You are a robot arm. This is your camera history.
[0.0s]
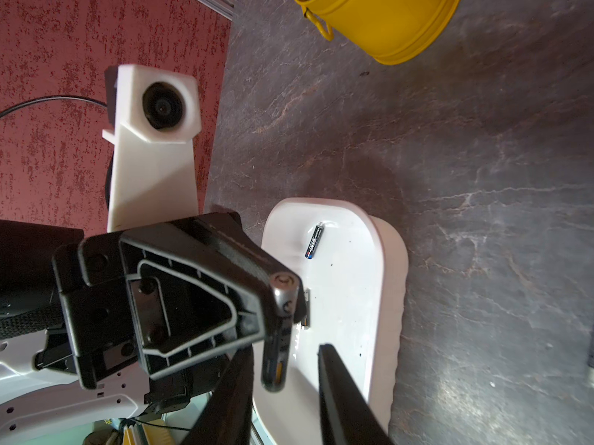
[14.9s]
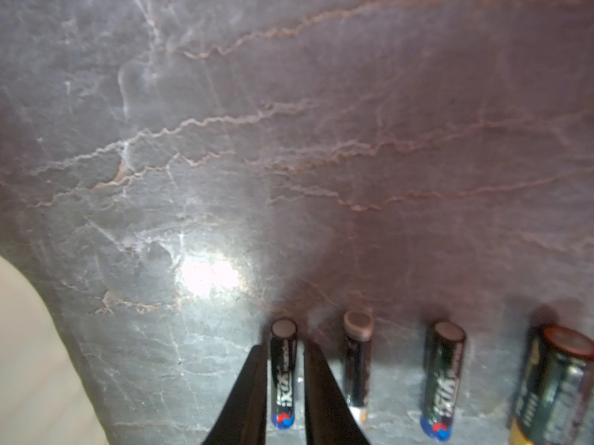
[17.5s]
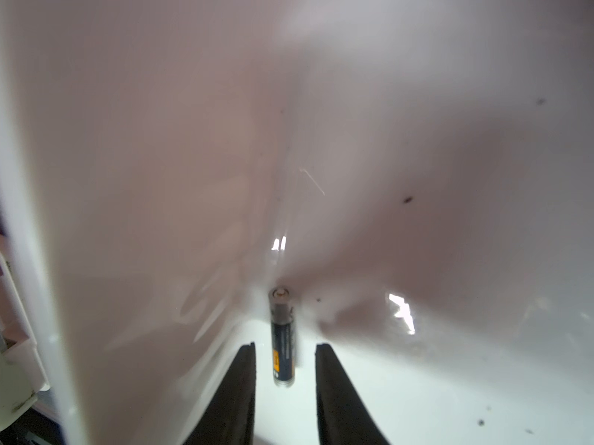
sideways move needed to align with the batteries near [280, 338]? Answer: Around 0.001 metres left.
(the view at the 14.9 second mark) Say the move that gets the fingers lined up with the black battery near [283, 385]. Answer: Correction is 0.000 metres left and 0.004 metres down.
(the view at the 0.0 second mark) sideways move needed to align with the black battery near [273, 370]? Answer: 0.003 metres left, roughly.
